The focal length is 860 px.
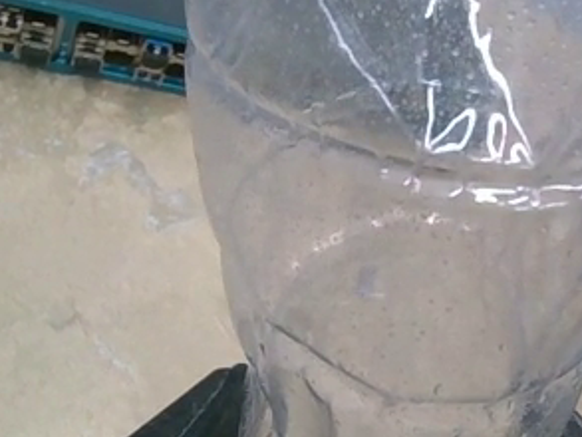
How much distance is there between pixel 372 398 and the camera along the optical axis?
10.2 cm

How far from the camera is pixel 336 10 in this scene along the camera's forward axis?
0.312ft

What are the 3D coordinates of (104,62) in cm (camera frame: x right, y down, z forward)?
(-8.8, -7.6, 44.1)

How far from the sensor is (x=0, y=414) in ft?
1.107

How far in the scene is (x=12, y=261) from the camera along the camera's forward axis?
376 millimetres

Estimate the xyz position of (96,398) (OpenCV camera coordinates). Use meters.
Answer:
(-0.075, 0.072, 0.353)

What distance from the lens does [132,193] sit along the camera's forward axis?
0.417m

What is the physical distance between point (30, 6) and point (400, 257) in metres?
0.352

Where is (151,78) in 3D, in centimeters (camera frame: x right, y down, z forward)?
(-6.7, -7.0, 45.1)

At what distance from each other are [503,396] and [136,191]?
0.334m

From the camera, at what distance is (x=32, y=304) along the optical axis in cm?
36.8

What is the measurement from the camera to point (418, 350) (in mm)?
99

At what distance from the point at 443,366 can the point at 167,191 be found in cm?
33.7

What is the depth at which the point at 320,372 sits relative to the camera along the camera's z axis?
10.4 cm

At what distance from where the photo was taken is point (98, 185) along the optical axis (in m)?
0.414

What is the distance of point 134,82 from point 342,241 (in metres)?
0.372
